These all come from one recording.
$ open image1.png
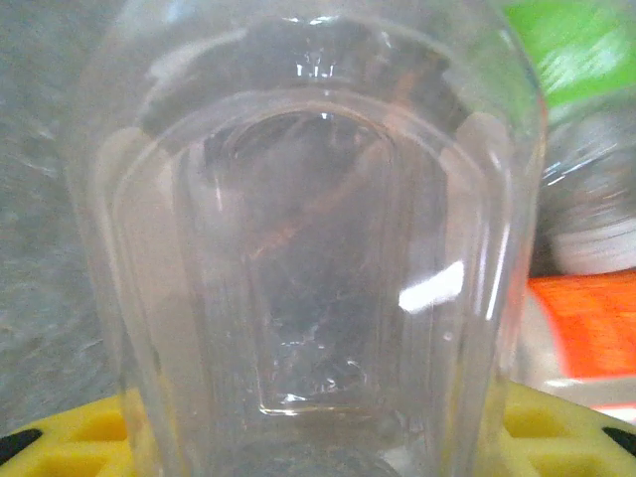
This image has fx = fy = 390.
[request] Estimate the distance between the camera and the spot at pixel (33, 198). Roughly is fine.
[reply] 20 cm
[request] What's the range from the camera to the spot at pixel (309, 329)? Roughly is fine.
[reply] 19 cm
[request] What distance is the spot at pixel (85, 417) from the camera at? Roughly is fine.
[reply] 7 cm
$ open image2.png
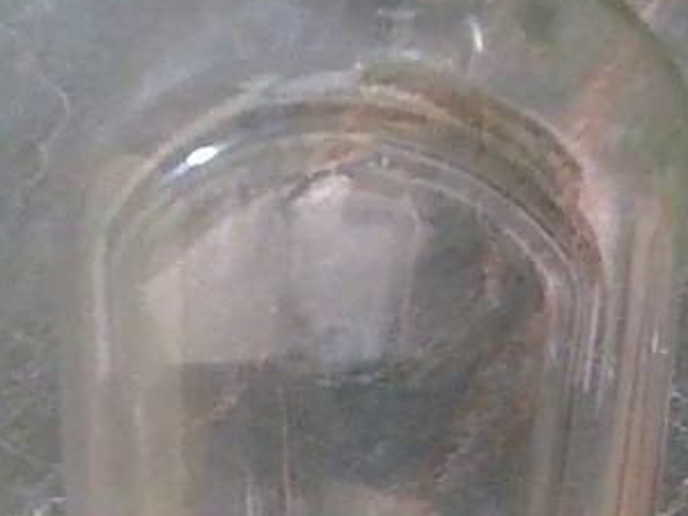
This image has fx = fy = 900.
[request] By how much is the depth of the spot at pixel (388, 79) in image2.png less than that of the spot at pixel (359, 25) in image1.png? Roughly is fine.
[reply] 6 cm
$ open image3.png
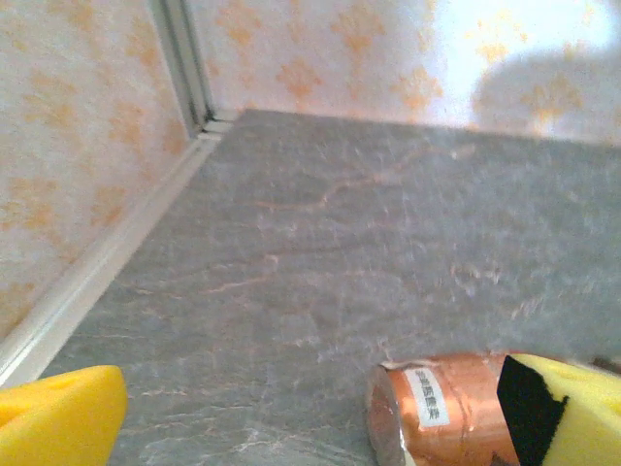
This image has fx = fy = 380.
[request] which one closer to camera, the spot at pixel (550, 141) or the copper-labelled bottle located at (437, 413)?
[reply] the copper-labelled bottle located at (437, 413)
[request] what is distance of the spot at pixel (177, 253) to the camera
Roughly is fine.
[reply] 33 cm
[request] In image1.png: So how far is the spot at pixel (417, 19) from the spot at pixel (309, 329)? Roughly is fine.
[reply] 15 cm
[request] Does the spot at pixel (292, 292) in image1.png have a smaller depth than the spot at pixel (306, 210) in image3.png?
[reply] yes
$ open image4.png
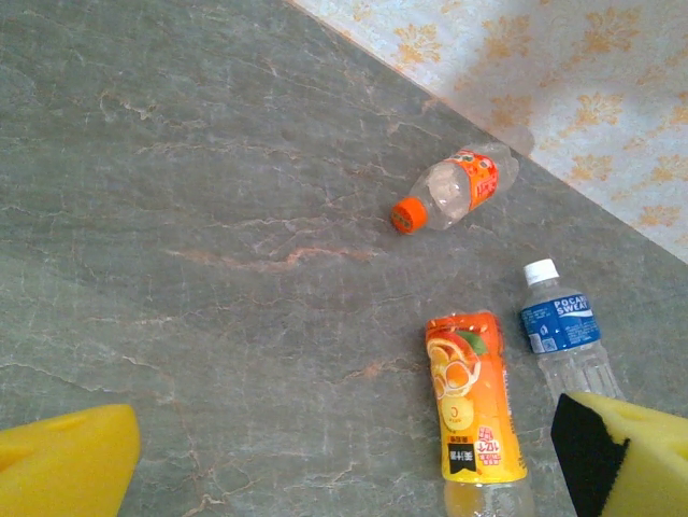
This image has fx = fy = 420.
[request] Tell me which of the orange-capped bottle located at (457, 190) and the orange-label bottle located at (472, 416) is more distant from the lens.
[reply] the orange-capped bottle
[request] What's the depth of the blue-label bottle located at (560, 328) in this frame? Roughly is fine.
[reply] 40 cm
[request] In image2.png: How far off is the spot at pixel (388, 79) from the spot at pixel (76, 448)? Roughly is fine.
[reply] 7 cm
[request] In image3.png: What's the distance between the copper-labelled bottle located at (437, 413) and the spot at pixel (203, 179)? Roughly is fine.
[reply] 32 cm
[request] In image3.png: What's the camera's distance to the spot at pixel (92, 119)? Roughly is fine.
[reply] 38 cm
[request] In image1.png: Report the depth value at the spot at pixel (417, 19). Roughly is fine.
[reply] 18 cm
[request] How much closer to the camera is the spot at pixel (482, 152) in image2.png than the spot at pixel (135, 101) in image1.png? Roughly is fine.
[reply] 7 cm
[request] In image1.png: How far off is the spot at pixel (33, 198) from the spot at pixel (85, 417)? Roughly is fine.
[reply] 18 cm
